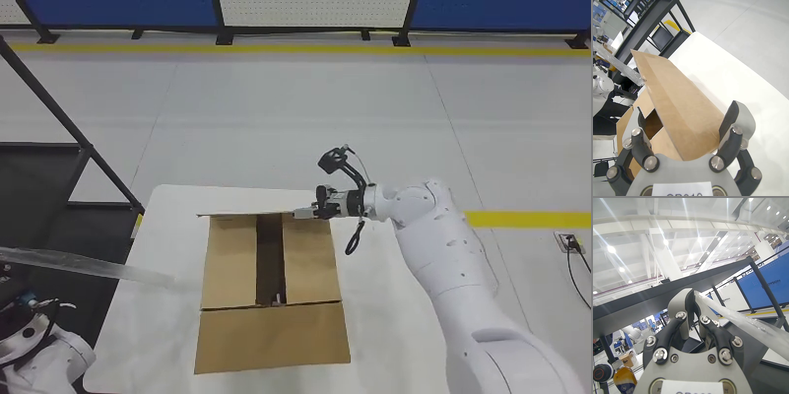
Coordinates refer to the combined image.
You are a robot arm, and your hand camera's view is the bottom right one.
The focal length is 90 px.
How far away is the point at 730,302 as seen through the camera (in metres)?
2.95

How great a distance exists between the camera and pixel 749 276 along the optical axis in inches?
85.73

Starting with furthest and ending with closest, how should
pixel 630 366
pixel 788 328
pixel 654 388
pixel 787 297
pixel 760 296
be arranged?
pixel 760 296 > pixel 787 297 > pixel 630 366 > pixel 788 328 > pixel 654 388

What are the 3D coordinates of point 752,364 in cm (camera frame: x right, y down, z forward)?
(19.7, 21.9, 26.2)

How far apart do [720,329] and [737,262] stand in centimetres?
39.9

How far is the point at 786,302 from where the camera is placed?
1.72 meters

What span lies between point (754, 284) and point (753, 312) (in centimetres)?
79.2

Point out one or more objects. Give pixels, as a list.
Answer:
- long clear strip (748, 323)

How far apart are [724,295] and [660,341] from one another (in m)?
3.19

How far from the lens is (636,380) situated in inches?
12.00

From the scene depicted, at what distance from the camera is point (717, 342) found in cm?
6.6

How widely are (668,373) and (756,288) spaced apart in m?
2.66

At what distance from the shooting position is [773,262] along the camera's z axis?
5.464 ft

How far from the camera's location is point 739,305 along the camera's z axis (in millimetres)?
2702

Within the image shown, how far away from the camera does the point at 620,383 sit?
10.48 inches

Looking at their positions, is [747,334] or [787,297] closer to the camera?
[747,334]

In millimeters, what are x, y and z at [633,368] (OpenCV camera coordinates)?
(-784, 976, 1146)

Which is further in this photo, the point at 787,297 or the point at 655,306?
the point at 787,297
